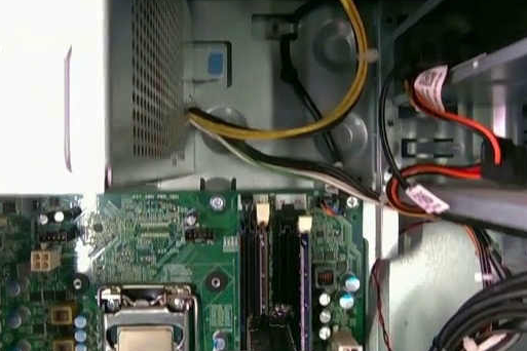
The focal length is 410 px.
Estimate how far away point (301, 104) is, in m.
0.231
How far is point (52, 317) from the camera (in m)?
0.213
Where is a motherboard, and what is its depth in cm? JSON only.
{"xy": [67, 295], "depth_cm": 22.0}
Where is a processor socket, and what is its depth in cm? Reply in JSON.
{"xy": [149, 320], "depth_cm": 21.5}
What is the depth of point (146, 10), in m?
0.113
